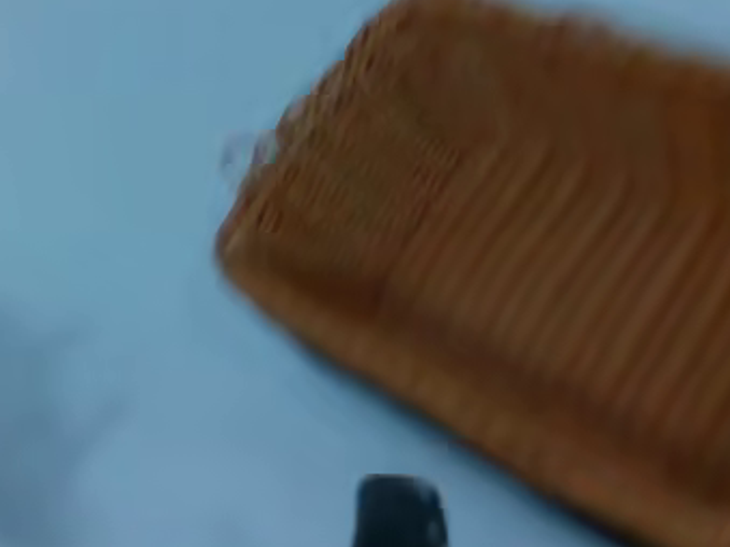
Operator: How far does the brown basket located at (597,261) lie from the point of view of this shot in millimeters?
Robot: 687 millimeters.
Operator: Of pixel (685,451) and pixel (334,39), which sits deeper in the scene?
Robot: Pixel (334,39).
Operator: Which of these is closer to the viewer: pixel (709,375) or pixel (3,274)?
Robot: Pixel (709,375).
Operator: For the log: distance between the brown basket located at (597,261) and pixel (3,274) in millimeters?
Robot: 380 millimeters.
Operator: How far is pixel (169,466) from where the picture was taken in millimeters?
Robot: 726 millimeters.
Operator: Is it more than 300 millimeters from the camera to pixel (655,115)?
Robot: Yes.
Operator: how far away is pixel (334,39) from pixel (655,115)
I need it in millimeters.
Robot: 260 millimeters.
